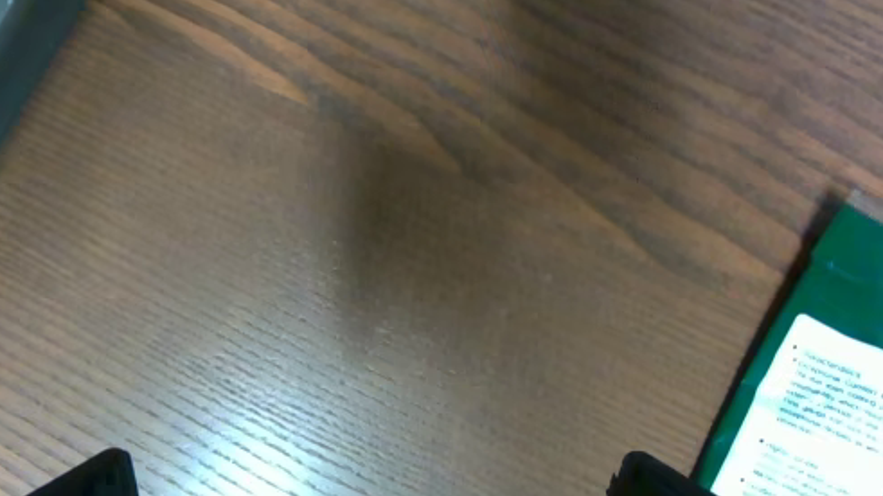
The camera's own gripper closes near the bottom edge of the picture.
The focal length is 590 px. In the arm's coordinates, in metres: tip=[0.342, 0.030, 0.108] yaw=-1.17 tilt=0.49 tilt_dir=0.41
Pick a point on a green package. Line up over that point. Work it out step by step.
Green package: pixel (822, 455)
Spot straight below the gripper: (369, 382)
Error right in the image ≈ 0.158 m
Error up in the image ≈ -0.022 m
Image right, in the arm's axes = (cos(yaw), sin(yaw)) = (cos(-1.17), sin(-1.17)) = (0.390, -0.921)
Image up, in the arm's axes = (-sin(yaw), cos(yaw)) = (0.921, 0.390)
Move = error right × image right + error up × image up = 0.158 × (0.390, -0.921) + (-0.022) × (0.921, 0.390) = (0.041, -0.154) m
New position = tip + move = (0.342, 0.030) + (0.041, -0.154) = (0.383, -0.124) m
Length of the move = √(0.041² + (-0.154)²) = 0.159 m
Lined up before moving (within 0.02 m)? 0.159 ≥ 0.02, so no
